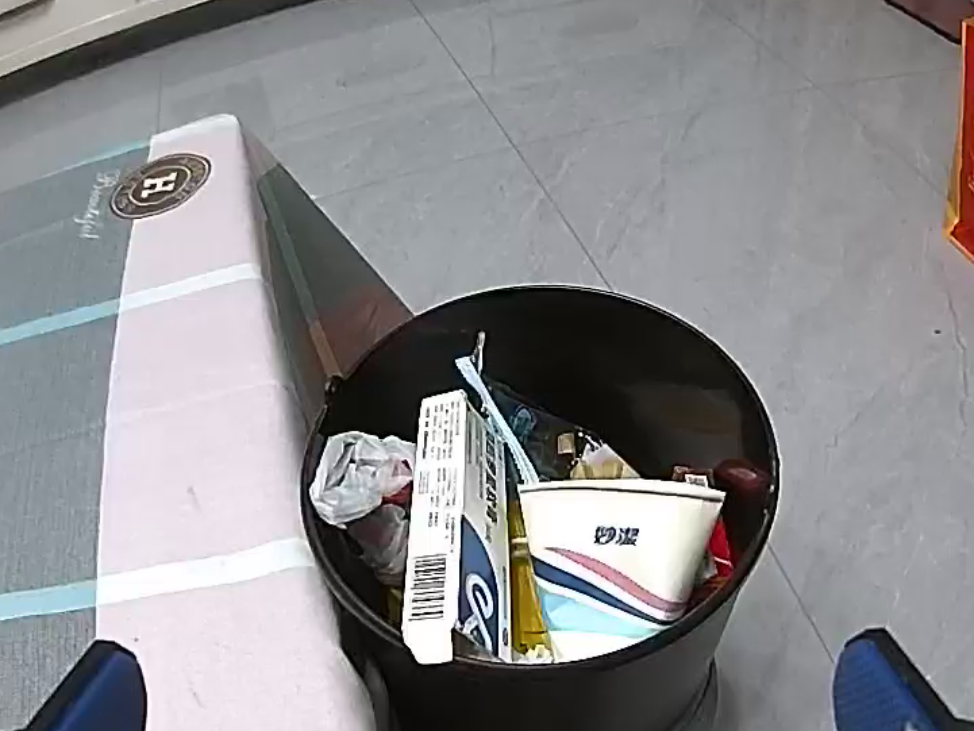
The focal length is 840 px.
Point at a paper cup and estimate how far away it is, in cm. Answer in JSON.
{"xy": [618, 550], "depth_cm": 35.2}
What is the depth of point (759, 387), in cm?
94.8
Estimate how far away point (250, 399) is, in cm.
42.7
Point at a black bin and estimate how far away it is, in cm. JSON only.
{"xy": [603, 361], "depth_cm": 46.3}
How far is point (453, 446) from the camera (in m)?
0.38
